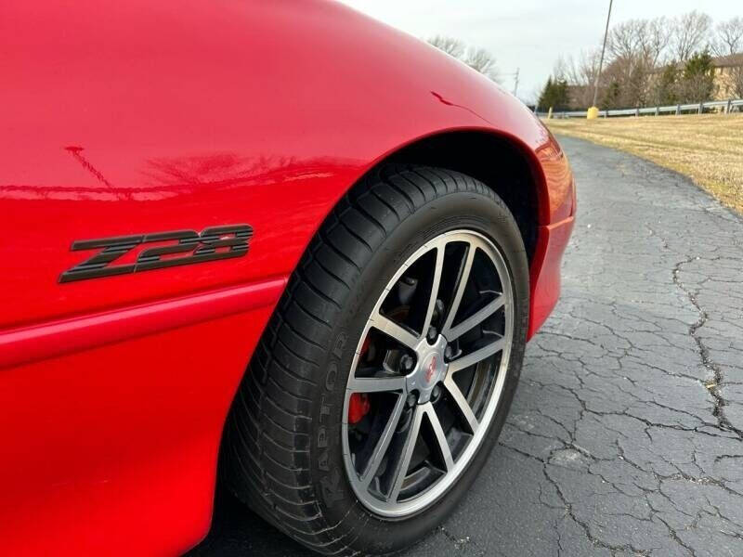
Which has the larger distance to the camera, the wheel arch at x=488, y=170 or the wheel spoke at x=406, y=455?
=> wheel arch
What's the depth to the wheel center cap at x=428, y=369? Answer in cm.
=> 115.8
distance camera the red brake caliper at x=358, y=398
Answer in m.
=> 1.149
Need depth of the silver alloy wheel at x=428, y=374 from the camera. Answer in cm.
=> 116.0
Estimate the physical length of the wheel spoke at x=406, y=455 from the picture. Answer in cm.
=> 13.7
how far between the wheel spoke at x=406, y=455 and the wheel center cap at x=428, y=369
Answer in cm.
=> 12.4
